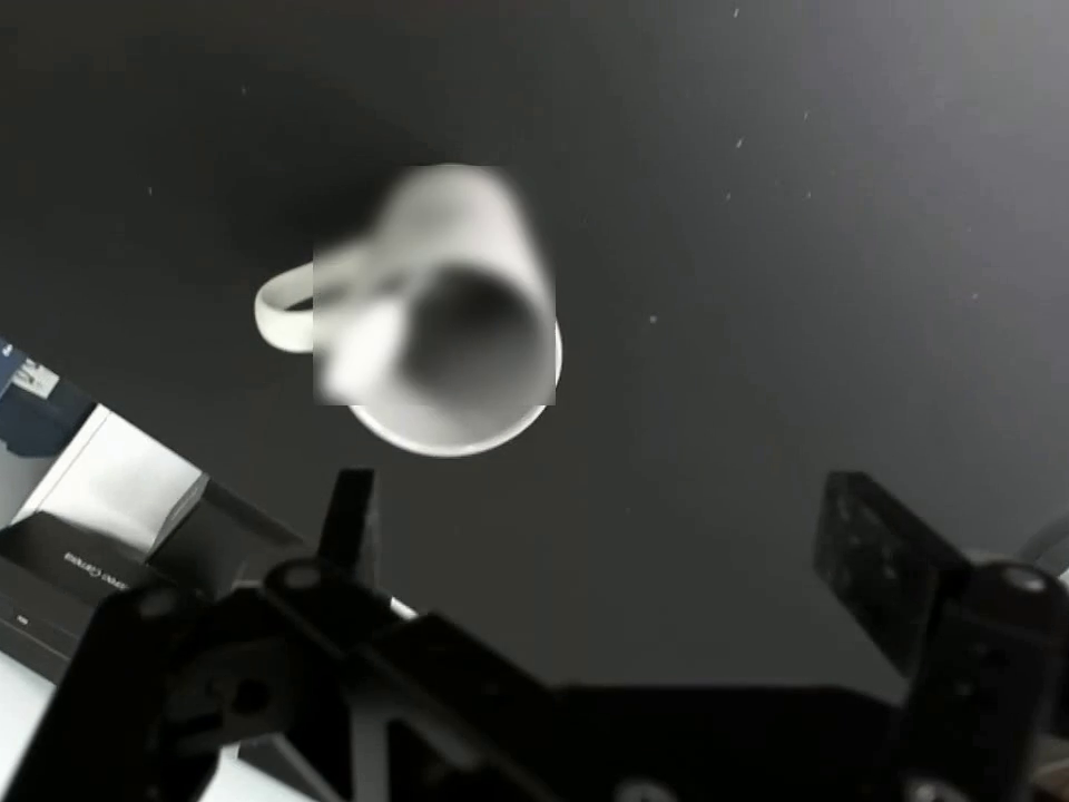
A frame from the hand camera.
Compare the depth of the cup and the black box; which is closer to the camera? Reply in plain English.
The cup, it seems.

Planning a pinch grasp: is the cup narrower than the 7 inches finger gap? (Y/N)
Y

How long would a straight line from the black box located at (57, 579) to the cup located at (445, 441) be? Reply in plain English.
20.7 inches

